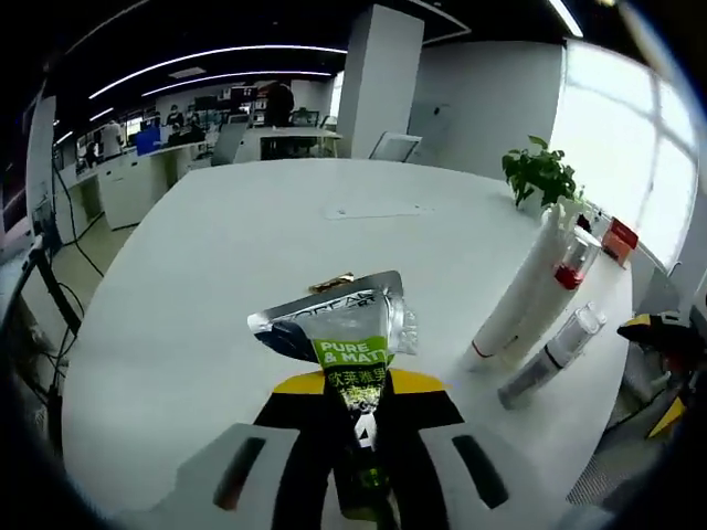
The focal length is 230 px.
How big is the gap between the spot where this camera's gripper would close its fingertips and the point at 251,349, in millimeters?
135

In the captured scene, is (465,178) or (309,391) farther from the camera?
(465,178)

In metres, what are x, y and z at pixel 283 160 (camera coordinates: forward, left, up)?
(0.856, 0.309, 0.424)

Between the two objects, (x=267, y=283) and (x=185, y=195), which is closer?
(x=267, y=283)

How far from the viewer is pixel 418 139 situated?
1.214 metres

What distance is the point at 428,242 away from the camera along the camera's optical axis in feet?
1.390

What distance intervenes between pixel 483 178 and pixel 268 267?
138.8 centimetres

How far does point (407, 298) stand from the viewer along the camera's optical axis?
29.4 cm

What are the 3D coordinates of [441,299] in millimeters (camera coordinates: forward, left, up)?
(300, -111, -48)

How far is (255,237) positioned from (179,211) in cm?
27.1

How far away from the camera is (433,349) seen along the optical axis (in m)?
0.233

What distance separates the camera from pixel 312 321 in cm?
11.7

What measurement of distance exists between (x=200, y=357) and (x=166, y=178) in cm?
273.9

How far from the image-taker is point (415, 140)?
48.09 inches

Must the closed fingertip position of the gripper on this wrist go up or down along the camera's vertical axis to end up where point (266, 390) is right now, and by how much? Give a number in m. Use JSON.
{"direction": "down", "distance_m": 0.061}

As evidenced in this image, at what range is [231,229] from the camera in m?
0.380

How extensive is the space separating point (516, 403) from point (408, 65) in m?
3.279

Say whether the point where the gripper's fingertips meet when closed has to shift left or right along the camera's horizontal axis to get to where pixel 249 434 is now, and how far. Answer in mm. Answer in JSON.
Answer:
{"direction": "left", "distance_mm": 32}

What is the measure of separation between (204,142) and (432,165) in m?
2.995

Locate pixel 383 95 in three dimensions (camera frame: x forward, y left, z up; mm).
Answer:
(2278, -301, 2038)

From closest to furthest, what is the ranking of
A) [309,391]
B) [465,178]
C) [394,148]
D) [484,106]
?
[309,391]
[465,178]
[394,148]
[484,106]

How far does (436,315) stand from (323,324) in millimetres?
199

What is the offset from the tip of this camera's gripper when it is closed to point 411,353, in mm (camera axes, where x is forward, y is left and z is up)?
(102, -57, -43)

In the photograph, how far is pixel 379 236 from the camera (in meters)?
0.416

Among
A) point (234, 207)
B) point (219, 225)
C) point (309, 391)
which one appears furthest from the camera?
point (234, 207)

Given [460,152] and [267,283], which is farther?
[460,152]

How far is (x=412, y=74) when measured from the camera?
218.1 cm
